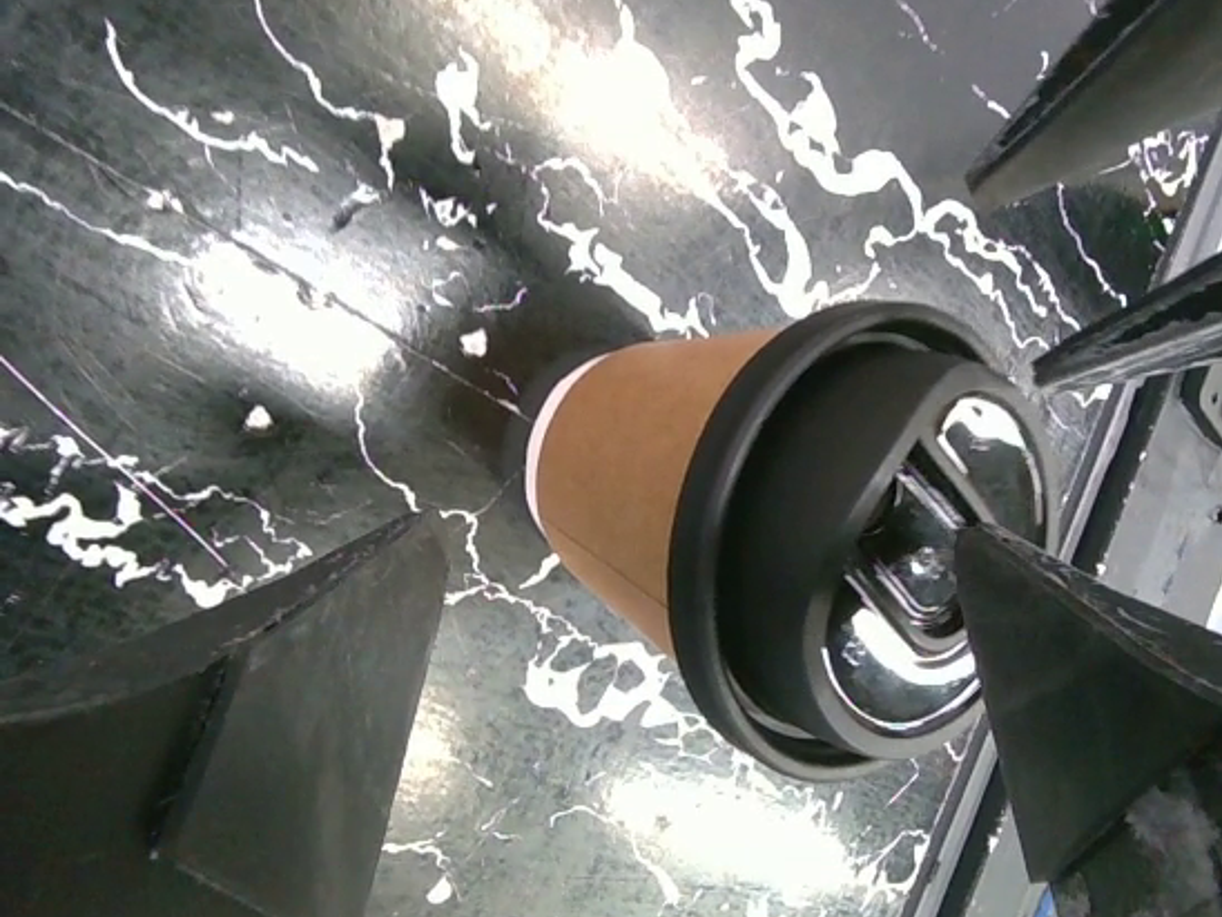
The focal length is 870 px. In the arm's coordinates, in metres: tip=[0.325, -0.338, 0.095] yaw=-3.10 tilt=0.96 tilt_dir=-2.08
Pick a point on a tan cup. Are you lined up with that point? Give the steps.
Tan cup: at (616, 431)
Going straight down, the gripper lands at: (705, 540)
Error right in the image ~ -0.001 m
Error up in the image ~ 0.016 m
Image right, in the arm's axes = (cos(yaw), sin(yaw)) = (cos(-3.10), sin(-3.10)) = (-0.999, -0.042)
Image up, in the arm's axes = (-sin(yaw), cos(yaw)) = (0.042, -0.999)
Move = error right * image right + error up * image up = -0.001 * (-0.999, -0.042) + 0.016 * (0.042, -0.999) = (0.002, -0.016) m
Target = tip + move = (0.325, -0.338) + (0.002, -0.016) = (0.327, -0.354) m
Distance to move = sqrt(0.002**2 + (-0.016)**2) = 0.016 m
Lined up (within 0.02 m)? 0.016 < 0.02, so yes
